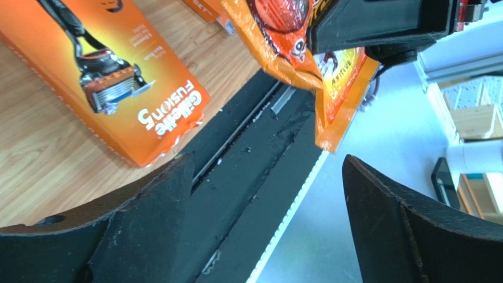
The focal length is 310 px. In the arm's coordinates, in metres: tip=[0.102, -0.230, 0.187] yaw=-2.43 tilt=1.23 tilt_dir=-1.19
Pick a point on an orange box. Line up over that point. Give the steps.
Orange box: pixel (58, 9)
Going straight down, the gripper lands at: (135, 175)
Offset right in the picture ~ -0.080 m
Offset up in the picture ~ 0.122 m
Picture right, in the arm's axes = (cos(yaw), sin(yaw)) = (cos(-2.43), sin(-2.43)) = (-0.757, -0.653)
Picture up, in the arm's axes = (-sin(yaw), cos(yaw)) = (0.653, -0.757)
Move = offset right * picture right + offset up * picture up = -0.080 * (-0.757, -0.653) + 0.122 * (0.653, -0.757) = (0.140, -0.040) m
New position = tip + move = (0.102, -0.230) + (0.140, -0.040) = (0.242, -0.270) m
Length of the move = sqrt(0.140**2 + (-0.040)**2) = 0.146 m
Already lined up (within 0.02 m)? 0.146 >= 0.02, so no
